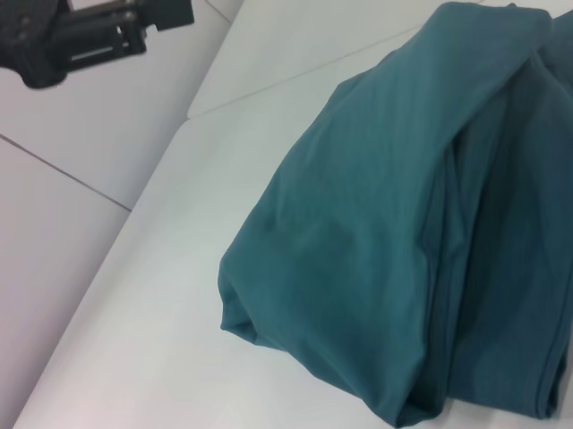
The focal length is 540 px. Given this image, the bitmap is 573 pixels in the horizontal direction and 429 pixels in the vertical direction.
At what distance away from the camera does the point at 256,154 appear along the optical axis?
620 mm

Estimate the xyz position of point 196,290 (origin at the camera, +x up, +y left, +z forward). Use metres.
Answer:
(-0.075, 0.098, 0.557)

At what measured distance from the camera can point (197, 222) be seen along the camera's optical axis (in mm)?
648

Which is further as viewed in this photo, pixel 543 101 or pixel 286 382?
pixel 286 382

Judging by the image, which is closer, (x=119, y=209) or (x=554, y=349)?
(x=554, y=349)

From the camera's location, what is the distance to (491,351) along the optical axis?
268 mm

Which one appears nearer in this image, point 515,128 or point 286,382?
point 515,128

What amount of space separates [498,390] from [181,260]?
1.408 feet

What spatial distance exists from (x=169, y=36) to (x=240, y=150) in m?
0.38

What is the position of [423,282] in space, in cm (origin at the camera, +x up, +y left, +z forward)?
(-3.3, -6.5, 27.1)

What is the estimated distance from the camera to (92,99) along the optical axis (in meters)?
0.87

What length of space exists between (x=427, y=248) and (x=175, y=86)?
30.10 inches

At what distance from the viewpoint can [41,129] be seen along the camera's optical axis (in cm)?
83.4

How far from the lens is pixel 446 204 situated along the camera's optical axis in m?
0.28

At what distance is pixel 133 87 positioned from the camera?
90.5 centimetres

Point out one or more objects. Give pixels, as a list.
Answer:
- shirt (403, 242)

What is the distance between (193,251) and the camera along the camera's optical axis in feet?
2.00

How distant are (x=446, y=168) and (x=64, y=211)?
72.6 centimetres
